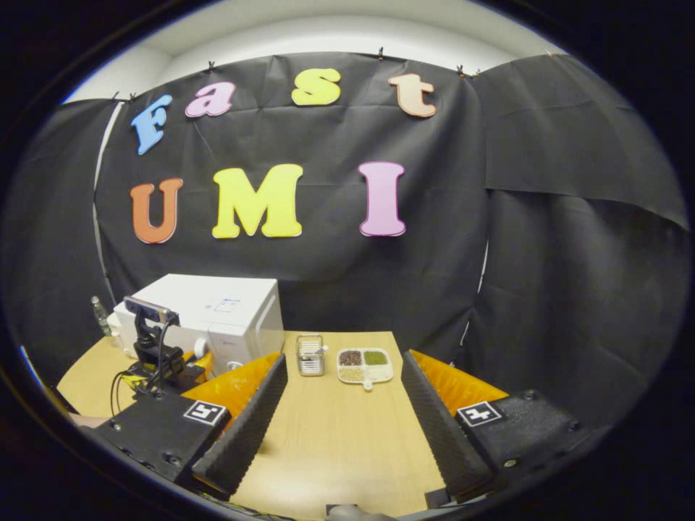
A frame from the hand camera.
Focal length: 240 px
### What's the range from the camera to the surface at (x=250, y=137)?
726 mm

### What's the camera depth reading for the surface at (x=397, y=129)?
747 mm

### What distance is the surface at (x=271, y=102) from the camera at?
684 mm

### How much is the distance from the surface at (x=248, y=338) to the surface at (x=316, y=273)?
465 mm

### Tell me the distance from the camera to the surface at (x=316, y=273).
856 mm

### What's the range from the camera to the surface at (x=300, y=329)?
905 mm

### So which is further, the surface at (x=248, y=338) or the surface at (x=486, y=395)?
The surface at (x=248, y=338)

